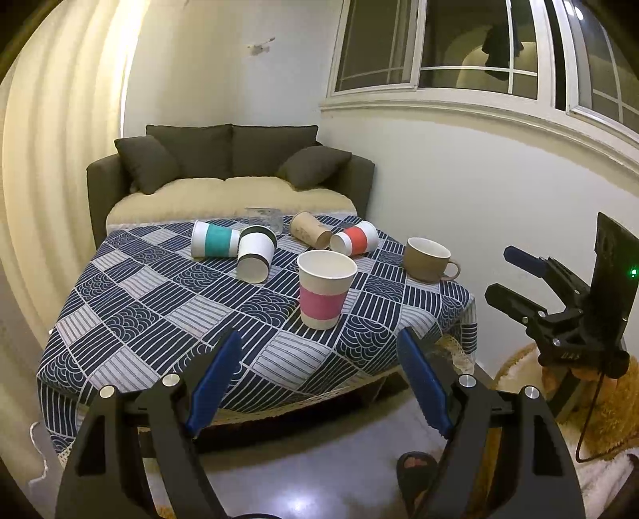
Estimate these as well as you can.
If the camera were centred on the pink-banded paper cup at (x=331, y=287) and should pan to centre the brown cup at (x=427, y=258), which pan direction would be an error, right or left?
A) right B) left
B) left
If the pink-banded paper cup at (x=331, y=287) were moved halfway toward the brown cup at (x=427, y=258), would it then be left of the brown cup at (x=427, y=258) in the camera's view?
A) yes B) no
A) yes
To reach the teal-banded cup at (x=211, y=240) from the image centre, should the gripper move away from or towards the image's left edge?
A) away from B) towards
B) towards
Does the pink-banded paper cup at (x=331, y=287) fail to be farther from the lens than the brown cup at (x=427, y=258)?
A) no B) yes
B) yes
